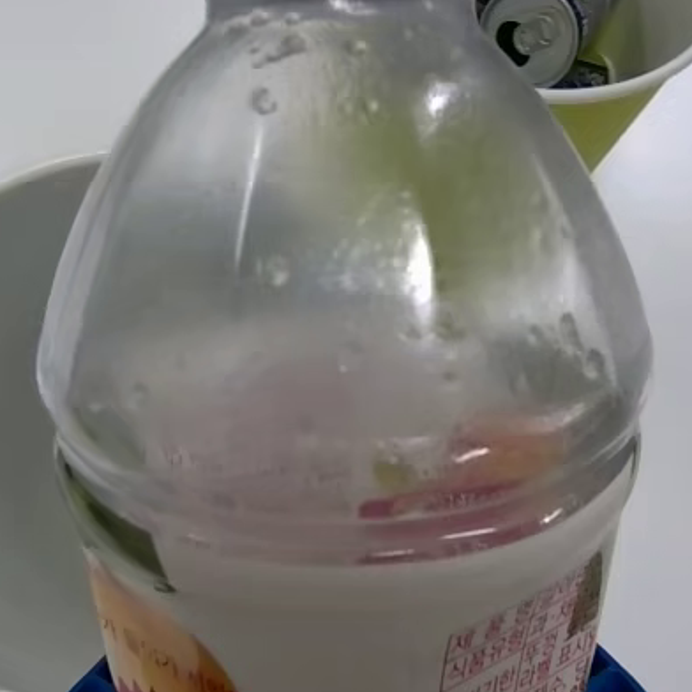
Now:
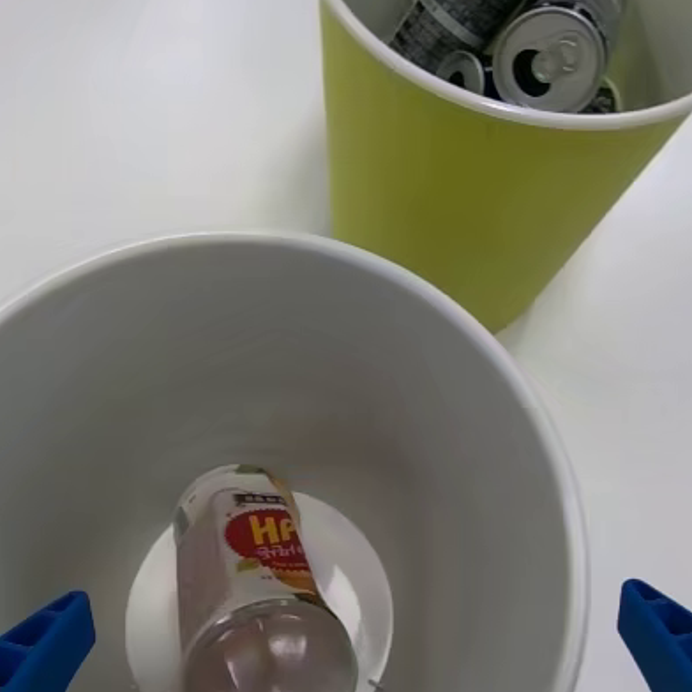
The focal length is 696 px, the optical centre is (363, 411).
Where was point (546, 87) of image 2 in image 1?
[525, 58]
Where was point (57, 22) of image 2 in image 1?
out of view
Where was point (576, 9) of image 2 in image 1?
out of view
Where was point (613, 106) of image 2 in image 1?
[604, 82]
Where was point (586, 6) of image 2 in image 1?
out of view
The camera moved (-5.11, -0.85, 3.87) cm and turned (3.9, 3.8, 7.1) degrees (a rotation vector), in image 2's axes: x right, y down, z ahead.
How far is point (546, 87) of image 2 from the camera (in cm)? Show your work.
Match in image 1: (525, 58)
Lens distortion: small
Corrected for the turn = (525, 58) rotated by (-3.9, -3.8, -7.1) degrees = (433, 105)
Disparity in x = 433 - 546 = -113 px
Pixels from centre = 433 - 363 = 70 px
Depth = (focal length * move right - pixels from centre * move ahead) / disparity = (696 * (-5.11) - 70 * 3.87) / (-113) = (-3556.56 - 270.9) / (-113) = -3827.46 / (-113) = 33.9 cm
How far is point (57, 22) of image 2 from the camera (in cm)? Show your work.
Match in image 1: out of view, so can't triangulate
Depth ~ 53.5 cm
